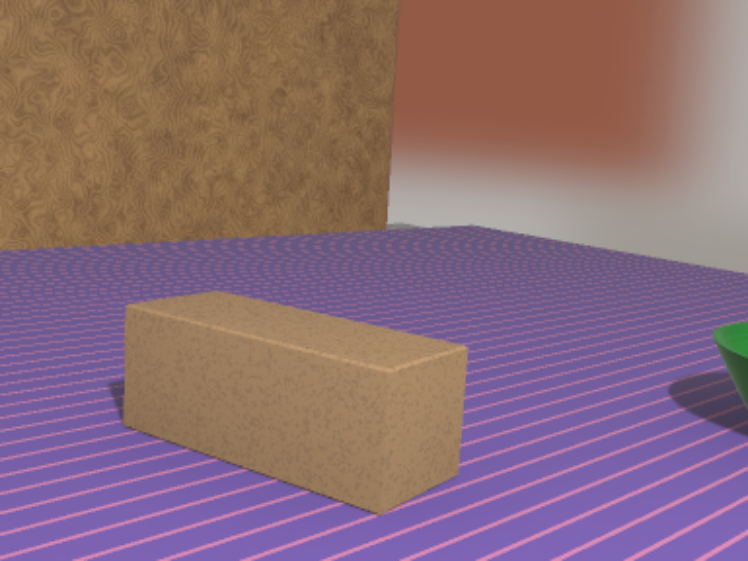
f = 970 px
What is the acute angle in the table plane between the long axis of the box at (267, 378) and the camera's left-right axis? 37°.
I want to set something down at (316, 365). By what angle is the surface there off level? 89°.
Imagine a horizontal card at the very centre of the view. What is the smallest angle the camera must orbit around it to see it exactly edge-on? 10°.
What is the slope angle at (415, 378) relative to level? 90°.
